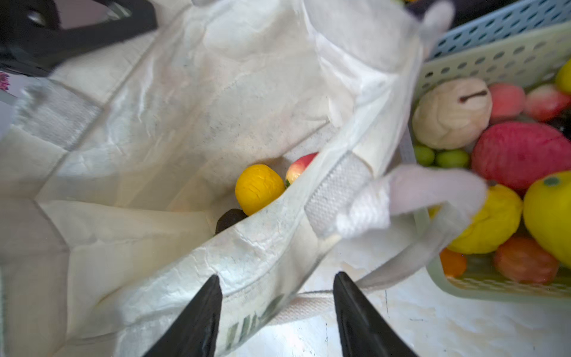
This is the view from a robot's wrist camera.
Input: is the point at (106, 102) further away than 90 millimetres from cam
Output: Yes.
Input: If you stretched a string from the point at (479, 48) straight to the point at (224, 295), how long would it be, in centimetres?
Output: 31.8
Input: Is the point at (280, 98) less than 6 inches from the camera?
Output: No.
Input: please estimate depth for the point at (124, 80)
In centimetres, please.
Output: 14.6
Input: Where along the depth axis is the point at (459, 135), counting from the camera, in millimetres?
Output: 207
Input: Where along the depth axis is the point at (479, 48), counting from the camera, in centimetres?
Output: 20.1
